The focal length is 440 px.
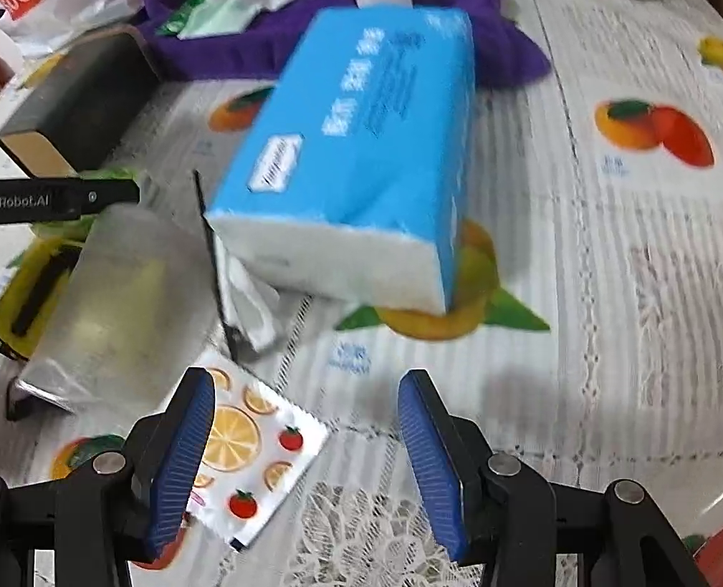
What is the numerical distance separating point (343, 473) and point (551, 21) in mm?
340

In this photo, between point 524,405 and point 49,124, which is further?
point 49,124

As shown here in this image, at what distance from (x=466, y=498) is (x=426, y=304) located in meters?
0.11

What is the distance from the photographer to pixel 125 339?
0.579 ft

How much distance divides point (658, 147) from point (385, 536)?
0.799ft

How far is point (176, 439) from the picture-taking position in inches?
3.28

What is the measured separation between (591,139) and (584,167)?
0.077ft

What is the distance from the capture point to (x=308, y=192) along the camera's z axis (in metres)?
0.15

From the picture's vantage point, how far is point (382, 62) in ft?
0.58

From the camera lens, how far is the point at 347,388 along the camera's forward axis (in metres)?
0.17

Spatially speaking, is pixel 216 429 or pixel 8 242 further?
pixel 8 242

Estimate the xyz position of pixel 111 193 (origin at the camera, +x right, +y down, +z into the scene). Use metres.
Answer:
(-0.128, -0.051, 0.197)

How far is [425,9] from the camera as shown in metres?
0.20

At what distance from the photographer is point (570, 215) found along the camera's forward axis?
19.5cm

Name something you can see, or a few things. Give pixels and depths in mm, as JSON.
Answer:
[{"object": "fruit-print sachet", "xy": [254, 459], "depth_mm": 164}]

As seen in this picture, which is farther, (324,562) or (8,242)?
(8,242)

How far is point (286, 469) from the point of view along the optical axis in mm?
161

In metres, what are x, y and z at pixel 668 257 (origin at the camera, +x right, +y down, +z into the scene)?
(0.150, -0.014, 0.175)
